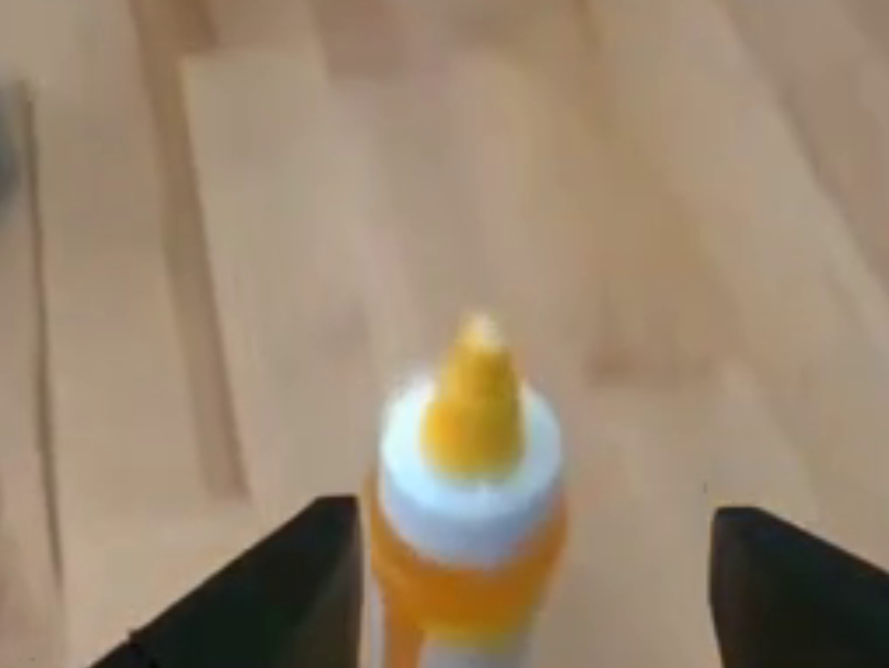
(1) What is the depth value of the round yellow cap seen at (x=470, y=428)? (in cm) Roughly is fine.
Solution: 16 cm
